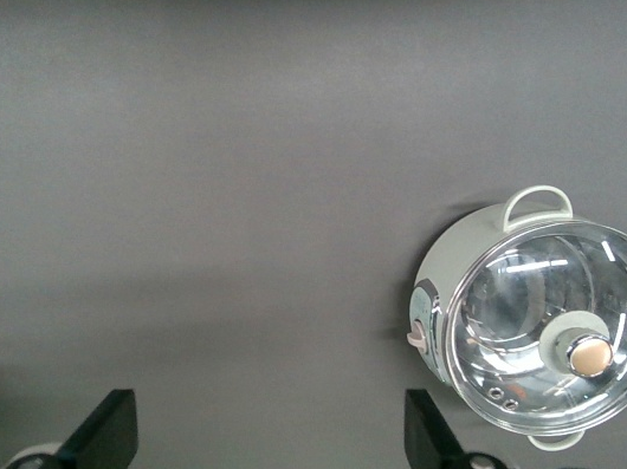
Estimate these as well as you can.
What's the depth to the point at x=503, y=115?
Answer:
57.0 cm
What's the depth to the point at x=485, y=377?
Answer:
50.4 cm
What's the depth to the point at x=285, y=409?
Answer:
63.6 cm
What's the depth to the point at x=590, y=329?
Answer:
44.3 cm
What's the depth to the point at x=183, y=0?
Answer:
52.2 cm
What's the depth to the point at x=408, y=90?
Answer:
55.7 cm
